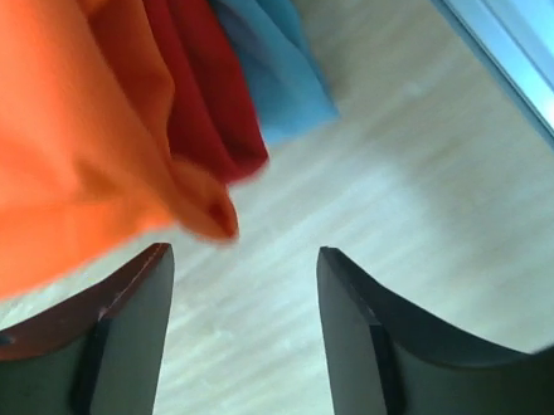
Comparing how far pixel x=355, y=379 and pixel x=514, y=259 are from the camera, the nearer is pixel x=355, y=379.
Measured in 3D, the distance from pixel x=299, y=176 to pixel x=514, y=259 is 96 mm.
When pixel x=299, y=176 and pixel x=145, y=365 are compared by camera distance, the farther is pixel x=299, y=176.
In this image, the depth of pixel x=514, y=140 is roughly 188 mm.
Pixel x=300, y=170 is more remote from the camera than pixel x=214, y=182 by 75 mm.
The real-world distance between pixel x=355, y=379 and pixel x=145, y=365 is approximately 48 mm.
